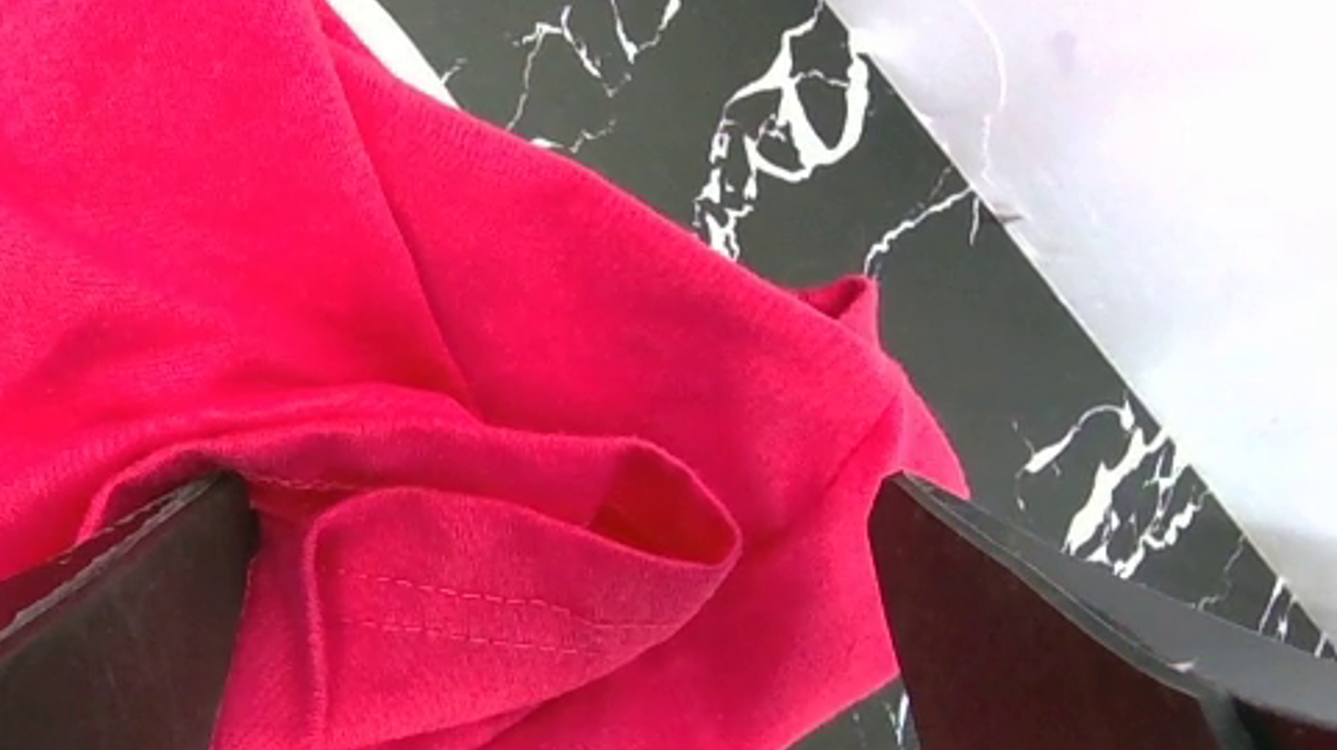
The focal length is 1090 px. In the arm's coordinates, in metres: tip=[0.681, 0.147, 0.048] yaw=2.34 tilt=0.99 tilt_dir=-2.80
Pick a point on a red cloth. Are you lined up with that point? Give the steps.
Red cloth: at (62, 218)
Going straight down, the gripper lands at: (556, 498)
Error right in the image: about -0.059 m
Error up in the image: about 0.037 m
Image right, in the arm's axes = (cos(yaw), sin(yaw)) = (cos(2.34), sin(2.34)) = (-0.696, 0.718)
Image up, in the arm's axes = (-sin(yaw), cos(yaw)) = (-0.718, -0.696)
Move = error right * image right + error up * image up = -0.059 * (-0.696, 0.718) + 0.037 * (-0.718, -0.696) = (0.014, -0.068) m
New position = tip + move = (0.681, 0.147) + (0.014, -0.068) = (0.695, 0.079) m
Length of the move = sqrt(0.014^2 + (-0.068)^2) = 0.069 m
Lined up (within 0.02 m)? 0.069 >= 0.02, so no
